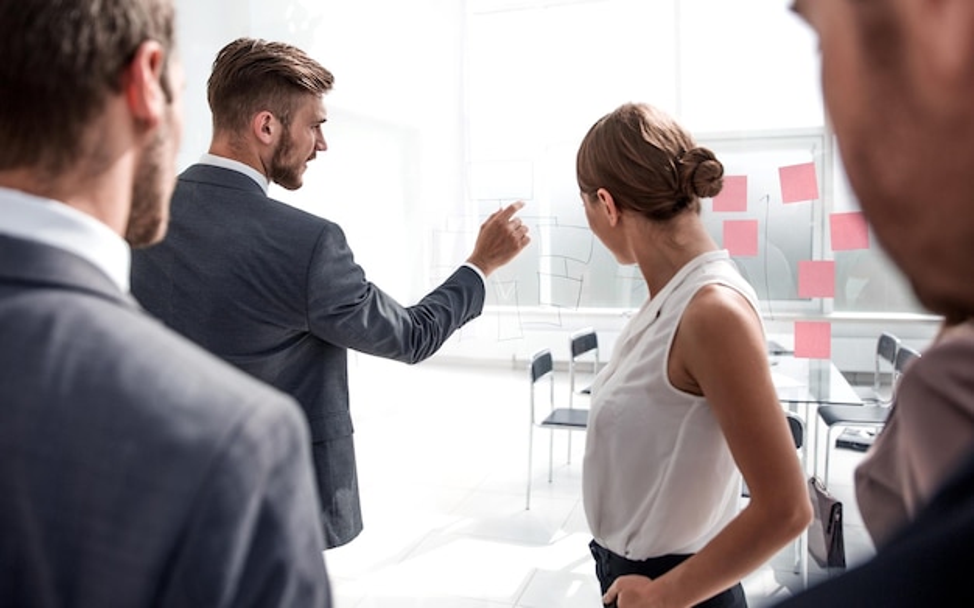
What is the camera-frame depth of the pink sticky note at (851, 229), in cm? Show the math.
Edge pixels: (849, 211), (849, 250)
Physical size parallel to the image plane: about 14.3 cm
Size in pixels = 250 - 211 = 39 px
Focal length: about 770 px
Distance = focal length * physical size / size in pixels = 770 * 14.3 / 39 = 282.3 cm
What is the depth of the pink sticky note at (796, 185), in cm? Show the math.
Edge pixels: (796, 164), (801, 201)
Physical size parallel to the image plane: about 13.7 cm
Size in pixels = sqrt((801 - 796)^2 + (201 - 164)^2) = 37 px
Distance = focal length * physical size / size in pixels = 770 * 13.7 / 37 = 285.1 cm
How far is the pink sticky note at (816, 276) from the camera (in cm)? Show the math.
Edge pixels: (816, 260), (816, 298)
Physical size parallel to the image plane: about 14.4 cm
Size in pixels = 298 - 260 = 38 px
Distance = focal length * physical size / size in pixels = 770 * 14.4 / 38 = 291.8 cm
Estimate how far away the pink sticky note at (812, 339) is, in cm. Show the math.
Edge pixels: (812, 320), (812, 359)
Physical size parallel to the image plane: about 14.7 cm
Size in pixels = 359 - 320 = 39 px
Distance = focal length * physical size / size in pixels = 770 * 14.7 / 39 = 290.2 cm
